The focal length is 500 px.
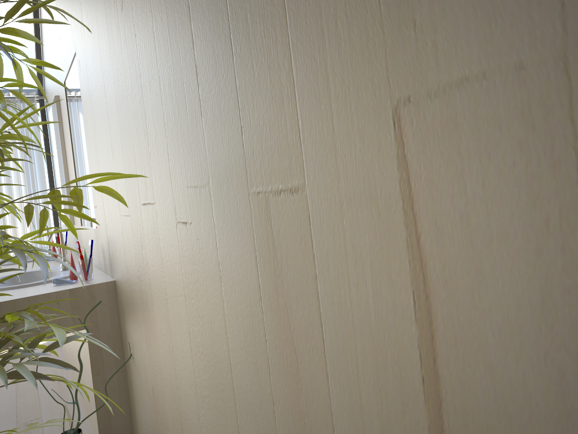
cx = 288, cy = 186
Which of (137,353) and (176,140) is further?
(137,353)

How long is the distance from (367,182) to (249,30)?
0.35 meters

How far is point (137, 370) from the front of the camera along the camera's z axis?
188 cm

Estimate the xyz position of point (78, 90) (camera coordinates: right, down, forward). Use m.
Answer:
(-1.05, -0.48, 2.49)

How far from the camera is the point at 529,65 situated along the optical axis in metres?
0.37

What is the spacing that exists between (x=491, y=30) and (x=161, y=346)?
1367mm

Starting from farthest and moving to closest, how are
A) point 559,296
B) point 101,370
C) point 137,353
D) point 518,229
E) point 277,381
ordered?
point 101,370 > point 137,353 > point 277,381 > point 518,229 > point 559,296

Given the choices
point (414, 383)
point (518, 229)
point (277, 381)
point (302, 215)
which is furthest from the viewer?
point (277, 381)

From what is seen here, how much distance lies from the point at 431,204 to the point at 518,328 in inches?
5.0

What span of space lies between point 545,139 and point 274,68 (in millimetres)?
421

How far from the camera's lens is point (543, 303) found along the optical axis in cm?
38

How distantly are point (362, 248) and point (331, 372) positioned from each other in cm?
20

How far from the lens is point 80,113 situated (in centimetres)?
253

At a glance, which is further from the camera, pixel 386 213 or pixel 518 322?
pixel 386 213

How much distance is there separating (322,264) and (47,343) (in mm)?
4223

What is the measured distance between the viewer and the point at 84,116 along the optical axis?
2370 mm

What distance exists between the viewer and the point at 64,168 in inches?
131

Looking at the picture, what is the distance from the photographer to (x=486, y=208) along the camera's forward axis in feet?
1.36

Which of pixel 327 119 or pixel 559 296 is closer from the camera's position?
pixel 559 296

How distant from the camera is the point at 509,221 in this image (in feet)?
1.30

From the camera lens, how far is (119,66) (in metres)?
1.59

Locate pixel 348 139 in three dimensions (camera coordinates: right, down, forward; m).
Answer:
(0.07, -0.05, 0.57)

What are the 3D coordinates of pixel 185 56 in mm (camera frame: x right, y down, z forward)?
(-213, -269, 1028)
